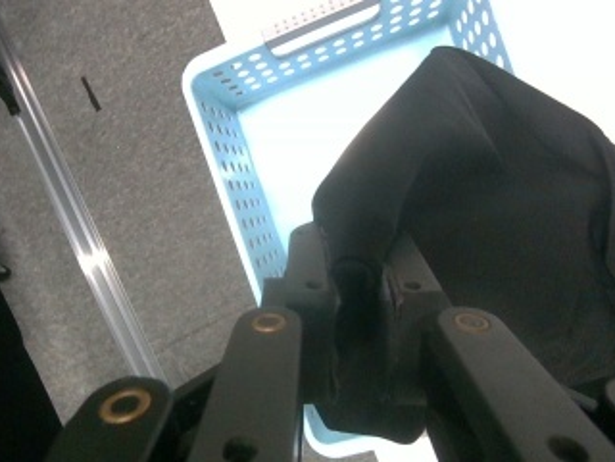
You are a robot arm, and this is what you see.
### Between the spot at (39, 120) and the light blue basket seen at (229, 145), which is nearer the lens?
The light blue basket seen at (229, 145), by the look of it.

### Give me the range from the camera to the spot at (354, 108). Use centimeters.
It's about 34.9 centimeters away.

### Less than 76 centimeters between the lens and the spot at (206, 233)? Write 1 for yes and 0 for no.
0

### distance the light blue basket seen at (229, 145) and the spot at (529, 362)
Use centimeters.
Roughly 28.9 centimeters.

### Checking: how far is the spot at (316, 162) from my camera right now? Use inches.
I'd say 14.1 inches.

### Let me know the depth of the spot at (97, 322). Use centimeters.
It's roughly 113.1 centimeters from the lens.

